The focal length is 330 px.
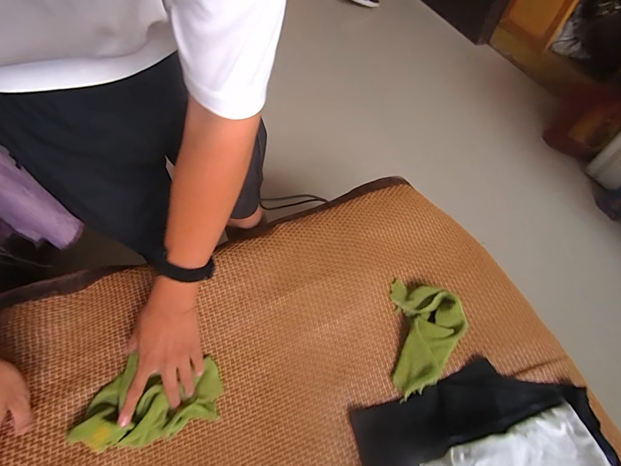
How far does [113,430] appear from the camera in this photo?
0.442 metres

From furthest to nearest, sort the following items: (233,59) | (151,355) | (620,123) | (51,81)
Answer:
(620,123) > (151,355) > (51,81) > (233,59)

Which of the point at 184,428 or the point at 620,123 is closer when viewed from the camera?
the point at 184,428

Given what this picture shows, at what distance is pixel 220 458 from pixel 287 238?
1.162 ft

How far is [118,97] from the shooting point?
1.317ft

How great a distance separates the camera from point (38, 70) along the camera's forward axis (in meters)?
0.360

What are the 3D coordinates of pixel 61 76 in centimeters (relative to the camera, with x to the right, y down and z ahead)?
(-27.9, -17.6, 37.0)

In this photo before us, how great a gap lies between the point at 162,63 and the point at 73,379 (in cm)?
46.5

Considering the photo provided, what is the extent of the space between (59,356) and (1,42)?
46.4 centimetres

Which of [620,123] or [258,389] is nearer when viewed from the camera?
[258,389]

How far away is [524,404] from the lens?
1.613 ft

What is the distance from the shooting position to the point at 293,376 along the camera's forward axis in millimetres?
507

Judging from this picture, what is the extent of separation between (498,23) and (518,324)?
2113mm

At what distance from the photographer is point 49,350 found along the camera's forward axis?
0.507 metres

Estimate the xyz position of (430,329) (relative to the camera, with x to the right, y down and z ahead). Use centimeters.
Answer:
(19.7, 15.8, 54.3)

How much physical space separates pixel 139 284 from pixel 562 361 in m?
0.718

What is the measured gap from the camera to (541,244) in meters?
1.660

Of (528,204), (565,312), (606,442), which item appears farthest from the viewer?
(528,204)

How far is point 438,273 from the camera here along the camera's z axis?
2.021ft

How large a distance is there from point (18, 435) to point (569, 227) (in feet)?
6.419

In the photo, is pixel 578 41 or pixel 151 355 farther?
pixel 578 41

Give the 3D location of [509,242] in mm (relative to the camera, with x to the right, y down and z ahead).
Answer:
(1092, 51, 1811)

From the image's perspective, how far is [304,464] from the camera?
1.497ft
